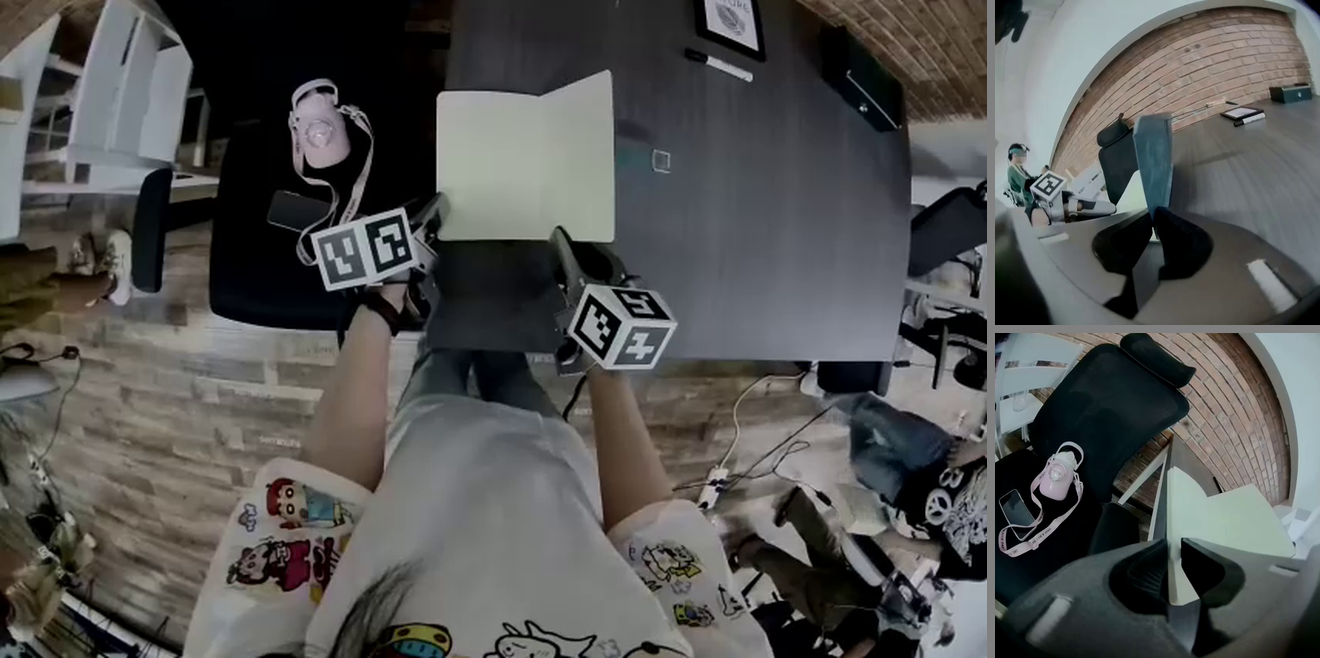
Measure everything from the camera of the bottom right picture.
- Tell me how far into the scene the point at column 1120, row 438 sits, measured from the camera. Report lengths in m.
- 0.317 metres
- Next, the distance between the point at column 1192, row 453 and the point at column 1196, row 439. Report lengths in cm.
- 8.4 centimetres
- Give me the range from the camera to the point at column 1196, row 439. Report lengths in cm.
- 52.5 centimetres
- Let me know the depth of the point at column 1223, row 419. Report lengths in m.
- 0.407 metres
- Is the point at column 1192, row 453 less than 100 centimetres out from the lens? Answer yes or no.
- Yes
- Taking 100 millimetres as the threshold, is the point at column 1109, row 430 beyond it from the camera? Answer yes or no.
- Yes
